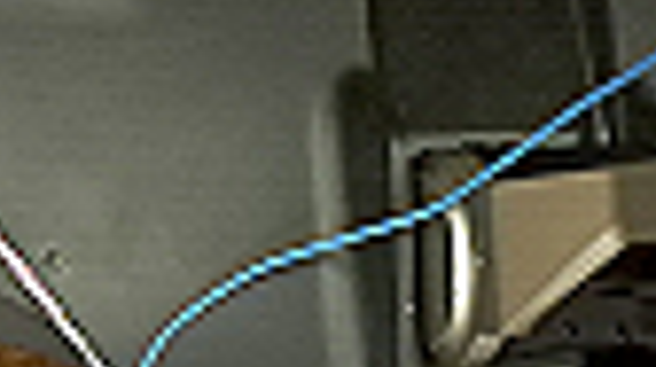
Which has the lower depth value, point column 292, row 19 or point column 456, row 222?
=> point column 456, row 222
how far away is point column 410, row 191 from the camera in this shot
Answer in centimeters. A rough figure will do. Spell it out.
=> thirty-nine centimetres
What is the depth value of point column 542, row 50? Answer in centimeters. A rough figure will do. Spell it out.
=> fifty-one centimetres
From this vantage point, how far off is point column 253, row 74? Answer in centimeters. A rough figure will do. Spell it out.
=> forty-three centimetres
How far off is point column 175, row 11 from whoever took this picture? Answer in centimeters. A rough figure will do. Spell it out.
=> forty-two centimetres
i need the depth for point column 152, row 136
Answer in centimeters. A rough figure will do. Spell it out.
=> forty-two centimetres
